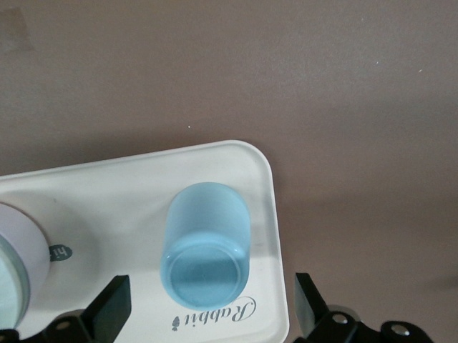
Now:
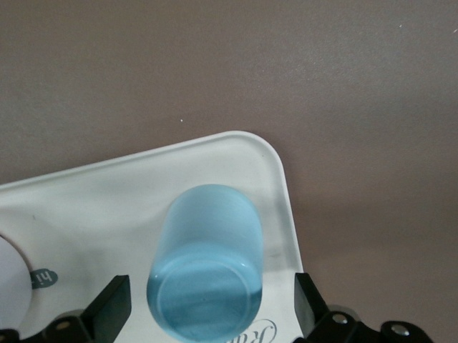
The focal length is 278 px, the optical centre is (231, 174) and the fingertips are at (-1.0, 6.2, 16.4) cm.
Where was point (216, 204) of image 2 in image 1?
[215, 200]
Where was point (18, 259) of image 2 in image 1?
[39, 235]
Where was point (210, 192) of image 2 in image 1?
[209, 189]
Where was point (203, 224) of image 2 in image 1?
[205, 217]
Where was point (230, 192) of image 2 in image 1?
[227, 190]
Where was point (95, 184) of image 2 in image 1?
[110, 175]
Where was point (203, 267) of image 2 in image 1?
[205, 251]
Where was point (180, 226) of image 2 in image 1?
[186, 217]
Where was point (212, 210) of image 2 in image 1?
[212, 206]
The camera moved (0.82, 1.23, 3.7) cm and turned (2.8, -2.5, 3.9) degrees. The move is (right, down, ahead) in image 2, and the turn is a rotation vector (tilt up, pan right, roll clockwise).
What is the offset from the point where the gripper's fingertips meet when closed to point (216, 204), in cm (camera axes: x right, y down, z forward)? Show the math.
Match in image 1: (215, 200)
Lens distortion: small
Corrected for the turn = (215, 200) rotated by (-2.8, 2.5, -3.9) degrees = (229, 214)
Shift in x = 229 − 216 = 13 px
Pixels from centre = 229 − 231 = -2 px
Depth = (focal length × move right − pixels from centre × move ahead) ÷ shift = (278 × 0.82 − (-2) × 3.7) ÷ 13 = (227.96 − (-7.4)) ÷ 13 = 235.36 ÷ 13 = 18.1 cm
Right of the camera = (x − centre x) × depth ÷ focal length = (216 − 231) × 18.1 ÷ 278 = -1.0 cm
Down from the camera = (y − centre y) × depth ÷ focal length = (204 − 174) × 18.1 ÷ 278 = 2.0 cm
Offset = (right, down, depth) − fingertips = (-1.0, 2.0, 18.1) − (-1.0, 6.2, 16.4) = (0.0, -4.2, 1.7) cm
Between the fingers? no
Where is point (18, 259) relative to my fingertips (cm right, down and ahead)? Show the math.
Match in image 1: (39, 235)
Lens distortion: small
Corrected for the turn = (39, 235) rotated by (-2.8, 2.5, -3.9) degrees = (59, 260)
Shift in x = 59 − 18 = 41 px
Pixels from centre = 59 − 231 = -172 px
Depth = (focal length × move right − pixels from centre × move ahead) ÷ shift = (278 × 0.82 − (-172) × 3.7) ÷ 41 = (227.96 − (-636.4)) ÷ 41 = 864.36 ÷ 41 = 21.1 cm
Right of the camera = (x − centre x) × depth ÷ focal length = (18 − 231) × 21.1 ÷ 278 = -16.2 cm
Down from the camera = (y − centre y) × depth ÷ focal length = (259 − 174) × 21.1 ÷ 278 = 6.5 cm
Offset = (right, down, depth) − fingertips = (-16.2, 6.5, 21.1) − (-1.0, 6.2, 16.4) = (-15.2, 0.3, 4.7) cm
Between the fingers? no
